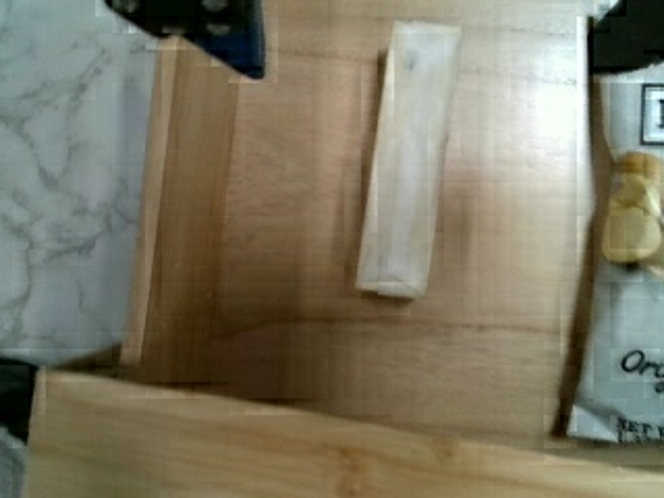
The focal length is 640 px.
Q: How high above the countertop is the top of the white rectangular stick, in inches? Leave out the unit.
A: 2.5
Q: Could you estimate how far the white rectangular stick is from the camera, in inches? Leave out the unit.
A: 10.9
